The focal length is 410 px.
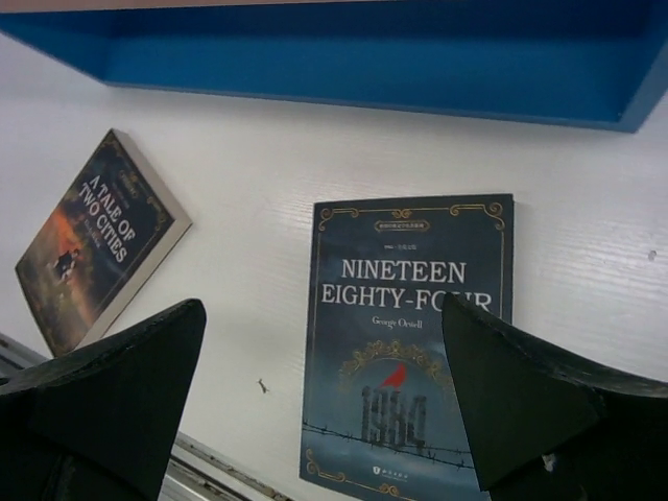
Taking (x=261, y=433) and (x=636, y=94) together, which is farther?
(x=261, y=433)

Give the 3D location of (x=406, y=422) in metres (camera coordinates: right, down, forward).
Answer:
(0.047, 0.112, 0.273)

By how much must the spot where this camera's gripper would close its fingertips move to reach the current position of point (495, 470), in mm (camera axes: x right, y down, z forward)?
(44, 34, -49)

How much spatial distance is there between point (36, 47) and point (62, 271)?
8.61 inches

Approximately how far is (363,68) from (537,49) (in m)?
0.124

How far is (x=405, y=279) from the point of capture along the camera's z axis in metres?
0.282

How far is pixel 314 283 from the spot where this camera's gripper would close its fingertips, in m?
0.168

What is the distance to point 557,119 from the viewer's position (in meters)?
0.265

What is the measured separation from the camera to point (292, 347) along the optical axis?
1.102ft

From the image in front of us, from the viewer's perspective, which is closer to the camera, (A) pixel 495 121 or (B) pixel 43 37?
(A) pixel 495 121

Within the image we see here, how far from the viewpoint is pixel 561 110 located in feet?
0.865

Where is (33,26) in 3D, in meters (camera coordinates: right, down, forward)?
(-0.279, -0.210, 0.377)

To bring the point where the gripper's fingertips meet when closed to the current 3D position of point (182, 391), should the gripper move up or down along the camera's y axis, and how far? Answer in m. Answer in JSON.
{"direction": "down", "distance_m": 0.024}

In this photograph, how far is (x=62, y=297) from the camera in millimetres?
425

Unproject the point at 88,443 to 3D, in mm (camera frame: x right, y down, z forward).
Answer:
(-48, 37, 80)

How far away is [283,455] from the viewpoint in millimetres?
331

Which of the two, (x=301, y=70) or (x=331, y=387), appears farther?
(x=301, y=70)

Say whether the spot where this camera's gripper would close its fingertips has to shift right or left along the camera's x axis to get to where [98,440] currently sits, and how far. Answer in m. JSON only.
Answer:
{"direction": "left", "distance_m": 0.043}

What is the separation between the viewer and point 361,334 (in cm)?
29.4

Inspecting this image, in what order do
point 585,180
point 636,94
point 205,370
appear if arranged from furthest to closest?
point 205,370 → point 585,180 → point 636,94

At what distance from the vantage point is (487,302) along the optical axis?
25.9 centimetres

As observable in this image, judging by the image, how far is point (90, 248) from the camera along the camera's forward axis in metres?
0.415

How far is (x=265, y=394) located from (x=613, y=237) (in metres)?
0.278

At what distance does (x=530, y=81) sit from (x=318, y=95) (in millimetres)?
159

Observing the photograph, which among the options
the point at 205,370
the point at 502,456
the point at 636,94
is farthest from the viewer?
the point at 205,370

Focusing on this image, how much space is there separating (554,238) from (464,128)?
98 millimetres

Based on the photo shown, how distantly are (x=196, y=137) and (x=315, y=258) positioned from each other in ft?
0.608
